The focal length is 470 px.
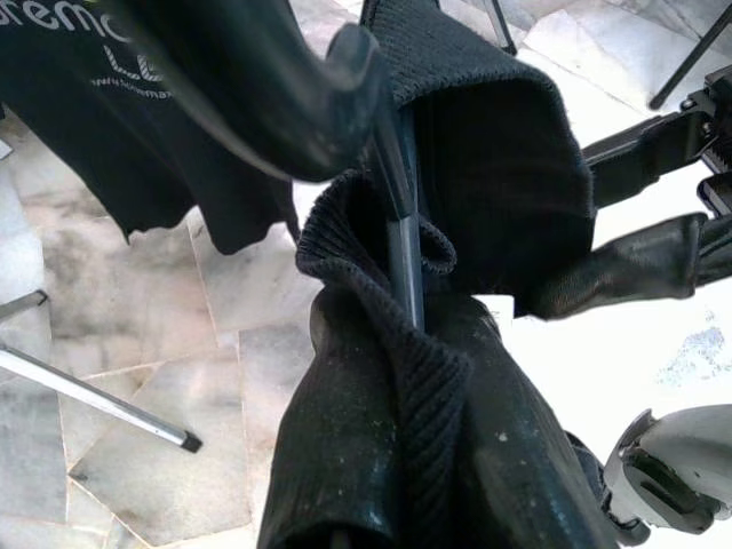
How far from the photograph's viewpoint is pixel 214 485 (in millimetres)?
785

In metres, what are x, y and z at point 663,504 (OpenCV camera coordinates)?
(0.252, 0.198, 0.397)

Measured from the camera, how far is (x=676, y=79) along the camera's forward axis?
3.110ft

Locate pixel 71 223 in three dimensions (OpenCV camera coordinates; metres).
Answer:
(-0.642, -0.109, 0.996)

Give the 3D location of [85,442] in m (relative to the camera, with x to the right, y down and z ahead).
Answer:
(-0.506, 0.299, 0.824)

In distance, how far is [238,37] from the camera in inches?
1.94

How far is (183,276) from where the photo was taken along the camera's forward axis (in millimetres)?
931

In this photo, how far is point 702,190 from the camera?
0.189 meters

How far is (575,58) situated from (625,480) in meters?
0.945

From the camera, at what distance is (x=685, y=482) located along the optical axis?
37.6cm

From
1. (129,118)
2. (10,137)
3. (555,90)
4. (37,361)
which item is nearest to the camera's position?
(555,90)

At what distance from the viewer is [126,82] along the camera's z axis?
48.8 centimetres

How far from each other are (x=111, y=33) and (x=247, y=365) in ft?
1.898

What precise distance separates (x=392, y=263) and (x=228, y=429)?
83.1 centimetres

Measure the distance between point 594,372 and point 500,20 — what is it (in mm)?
764

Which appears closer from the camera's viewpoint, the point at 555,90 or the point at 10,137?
the point at 555,90

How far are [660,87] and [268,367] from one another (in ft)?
3.344

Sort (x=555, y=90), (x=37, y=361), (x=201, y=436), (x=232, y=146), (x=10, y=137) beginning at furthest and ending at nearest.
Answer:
(x=10, y=137) > (x=201, y=436) > (x=37, y=361) > (x=555, y=90) > (x=232, y=146)

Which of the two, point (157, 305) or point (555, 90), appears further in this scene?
point (157, 305)

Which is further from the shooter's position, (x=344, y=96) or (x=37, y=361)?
(x=37, y=361)

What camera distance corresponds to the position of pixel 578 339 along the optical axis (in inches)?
32.23

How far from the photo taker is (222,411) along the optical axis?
0.830 metres

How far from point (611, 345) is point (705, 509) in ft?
1.541
